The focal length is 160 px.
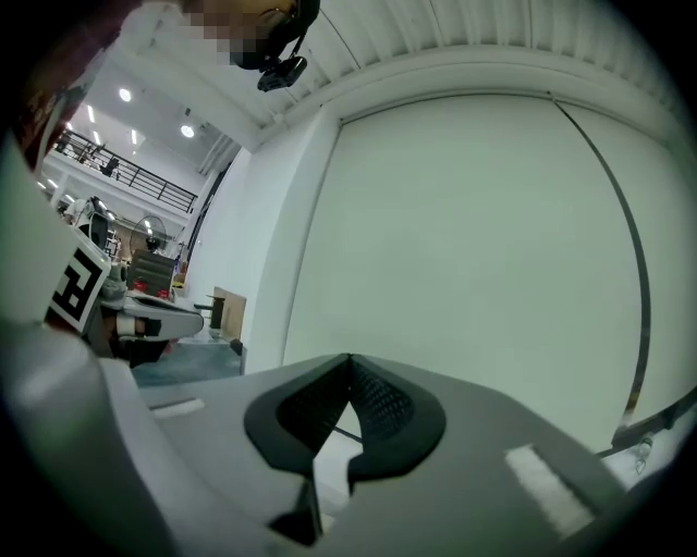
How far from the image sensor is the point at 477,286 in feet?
1.58

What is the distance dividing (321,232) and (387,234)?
0.38 metres

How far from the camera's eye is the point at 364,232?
0.75 m

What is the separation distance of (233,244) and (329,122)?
4.048 feet

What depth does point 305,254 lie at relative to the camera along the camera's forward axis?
0.91m

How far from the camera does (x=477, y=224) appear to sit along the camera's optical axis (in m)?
0.52

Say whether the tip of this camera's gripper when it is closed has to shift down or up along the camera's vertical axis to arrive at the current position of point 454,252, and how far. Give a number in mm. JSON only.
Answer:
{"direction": "up", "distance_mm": 134}

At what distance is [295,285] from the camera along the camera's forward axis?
2.946 ft

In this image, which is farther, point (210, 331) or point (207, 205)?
point (207, 205)

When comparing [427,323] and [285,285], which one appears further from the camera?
[285,285]

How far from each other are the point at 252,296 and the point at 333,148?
1.20 metres

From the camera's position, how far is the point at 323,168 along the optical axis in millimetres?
1052

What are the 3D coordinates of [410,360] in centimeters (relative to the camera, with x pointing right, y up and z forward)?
(21.4, -30.8, 53.2)

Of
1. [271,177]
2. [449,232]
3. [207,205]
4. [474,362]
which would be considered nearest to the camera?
[474,362]

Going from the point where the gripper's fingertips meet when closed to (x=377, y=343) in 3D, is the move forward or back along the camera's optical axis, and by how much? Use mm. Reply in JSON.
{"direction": "forward", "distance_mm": 497}

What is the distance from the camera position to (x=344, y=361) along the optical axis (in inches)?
3.95

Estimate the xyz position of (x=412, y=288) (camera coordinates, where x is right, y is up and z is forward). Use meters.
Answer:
(0.231, -0.052, 0.590)

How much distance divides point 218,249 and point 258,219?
676 millimetres

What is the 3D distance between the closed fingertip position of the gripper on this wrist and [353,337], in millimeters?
586

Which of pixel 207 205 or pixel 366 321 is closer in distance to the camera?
pixel 366 321

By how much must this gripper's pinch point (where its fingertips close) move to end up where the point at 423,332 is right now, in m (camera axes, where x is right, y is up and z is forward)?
(0.263, -0.149, 0.428)

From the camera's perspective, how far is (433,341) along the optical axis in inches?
20.10

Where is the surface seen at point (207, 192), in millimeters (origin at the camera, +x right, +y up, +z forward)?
(-4972, 2895, 4295)

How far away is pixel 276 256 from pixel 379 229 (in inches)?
20.76

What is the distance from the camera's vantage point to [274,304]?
0.79m

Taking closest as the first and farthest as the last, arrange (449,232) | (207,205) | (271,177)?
(449,232), (271,177), (207,205)

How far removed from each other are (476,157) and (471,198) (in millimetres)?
269
